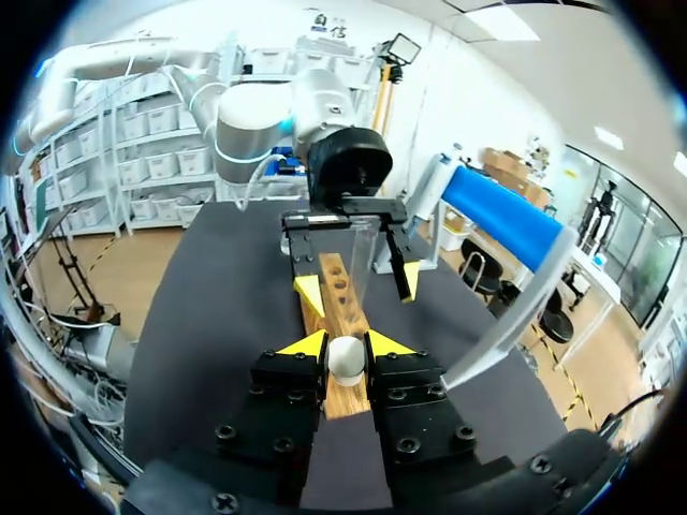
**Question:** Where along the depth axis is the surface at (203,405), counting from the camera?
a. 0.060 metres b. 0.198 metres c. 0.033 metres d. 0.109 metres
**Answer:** b.

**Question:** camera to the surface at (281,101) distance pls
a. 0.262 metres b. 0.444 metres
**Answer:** a.

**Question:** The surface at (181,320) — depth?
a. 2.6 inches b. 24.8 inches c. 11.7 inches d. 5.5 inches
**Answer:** c.

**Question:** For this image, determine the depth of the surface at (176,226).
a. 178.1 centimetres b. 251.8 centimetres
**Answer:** a.

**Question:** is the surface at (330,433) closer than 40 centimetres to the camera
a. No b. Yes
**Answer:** b.

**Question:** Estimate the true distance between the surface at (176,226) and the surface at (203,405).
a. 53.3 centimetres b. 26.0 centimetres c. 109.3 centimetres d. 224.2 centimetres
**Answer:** d.

